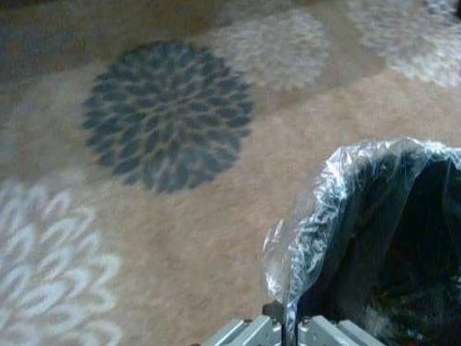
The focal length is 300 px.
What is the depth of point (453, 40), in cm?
96.3
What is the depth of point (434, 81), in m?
0.862
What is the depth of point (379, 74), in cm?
83.7
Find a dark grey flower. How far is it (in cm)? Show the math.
Location: (169, 109)
Edge pixels: (96, 79), (238, 152)
Apparent span = sqrt((238 - 96)**2 + (152 - 79)**2) = 160 px
Real span ~ 35.0 cm
Distance = focal length * real span / apparent span = 300 * 35.0 / 160 = 65.6 cm
